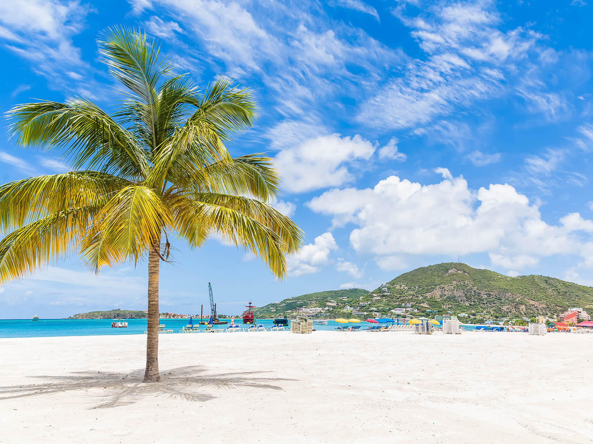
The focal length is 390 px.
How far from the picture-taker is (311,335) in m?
26.5

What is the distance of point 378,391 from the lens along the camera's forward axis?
7.79m

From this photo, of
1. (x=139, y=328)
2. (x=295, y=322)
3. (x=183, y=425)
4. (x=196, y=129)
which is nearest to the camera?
(x=183, y=425)

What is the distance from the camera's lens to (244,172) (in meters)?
9.00

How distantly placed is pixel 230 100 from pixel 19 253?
16.9 ft

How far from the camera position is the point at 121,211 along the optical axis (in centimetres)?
602

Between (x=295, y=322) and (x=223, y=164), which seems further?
(x=295, y=322)

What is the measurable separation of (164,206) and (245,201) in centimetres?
209

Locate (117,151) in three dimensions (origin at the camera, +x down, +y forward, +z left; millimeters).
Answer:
(-1512, 8380, 3811)

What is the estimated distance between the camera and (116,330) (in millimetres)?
72593

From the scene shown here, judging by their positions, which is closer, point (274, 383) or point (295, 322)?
point (274, 383)

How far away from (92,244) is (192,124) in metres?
3.10

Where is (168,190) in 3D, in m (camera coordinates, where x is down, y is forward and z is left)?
(-0.67, 8.22, 2.68)

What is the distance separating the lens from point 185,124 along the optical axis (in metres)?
8.07

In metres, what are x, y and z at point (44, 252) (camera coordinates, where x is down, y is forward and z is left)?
(0.60, 7.81, 4.99)

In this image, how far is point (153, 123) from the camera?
869cm

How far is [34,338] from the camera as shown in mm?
23797

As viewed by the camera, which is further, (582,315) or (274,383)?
(582,315)

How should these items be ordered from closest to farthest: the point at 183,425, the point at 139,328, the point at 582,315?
1. the point at 183,425
2. the point at 582,315
3. the point at 139,328

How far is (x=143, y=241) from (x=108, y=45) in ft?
15.0

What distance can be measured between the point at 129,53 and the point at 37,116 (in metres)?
2.22

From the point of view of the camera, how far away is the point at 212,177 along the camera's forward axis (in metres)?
8.69

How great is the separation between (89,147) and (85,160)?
303mm
